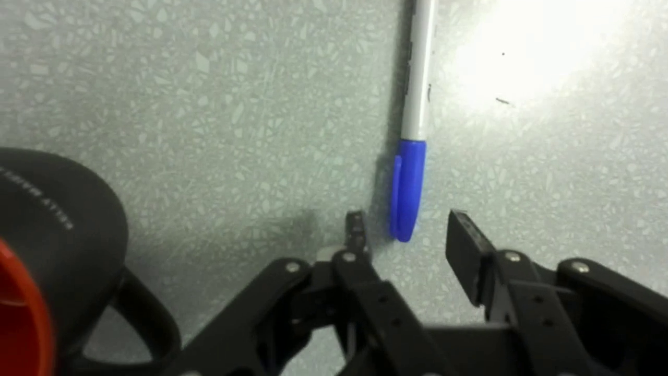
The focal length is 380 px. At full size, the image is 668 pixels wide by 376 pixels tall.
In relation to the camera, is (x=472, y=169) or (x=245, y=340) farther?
(x=472, y=169)

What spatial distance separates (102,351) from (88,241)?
3.78 inches

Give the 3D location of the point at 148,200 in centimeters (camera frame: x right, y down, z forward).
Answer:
(-8.5, 0.5, 17.4)

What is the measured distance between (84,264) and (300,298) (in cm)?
6.6

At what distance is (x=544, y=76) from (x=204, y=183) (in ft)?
0.569

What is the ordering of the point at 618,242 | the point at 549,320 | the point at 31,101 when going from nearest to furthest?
the point at 549,320 → the point at 31,101 → the point at 618,242

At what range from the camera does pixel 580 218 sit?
21.4 cm

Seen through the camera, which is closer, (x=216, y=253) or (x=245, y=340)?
(x=245, y=340)

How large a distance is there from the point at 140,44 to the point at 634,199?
26.6cm

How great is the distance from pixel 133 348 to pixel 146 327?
0.054m

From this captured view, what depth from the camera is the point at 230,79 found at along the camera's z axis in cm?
16.8

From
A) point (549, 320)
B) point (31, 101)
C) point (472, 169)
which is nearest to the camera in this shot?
point (549, 320)

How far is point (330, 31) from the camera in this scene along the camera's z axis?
17.1 cm

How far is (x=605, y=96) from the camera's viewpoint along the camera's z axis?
0.200 meters

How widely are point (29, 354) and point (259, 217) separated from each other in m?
0.099

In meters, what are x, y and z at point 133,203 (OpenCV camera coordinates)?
(-0.091, 0.006, 0.173)

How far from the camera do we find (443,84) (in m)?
0.184

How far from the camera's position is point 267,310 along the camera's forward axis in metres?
0.099

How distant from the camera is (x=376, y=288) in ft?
0.331

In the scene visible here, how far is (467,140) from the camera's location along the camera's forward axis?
0.632 ft

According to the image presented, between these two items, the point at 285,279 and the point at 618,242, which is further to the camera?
the point at 618,242

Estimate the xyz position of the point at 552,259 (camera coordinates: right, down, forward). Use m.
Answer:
(0.123, 0.040, 0.217)

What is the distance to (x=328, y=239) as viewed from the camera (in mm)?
192
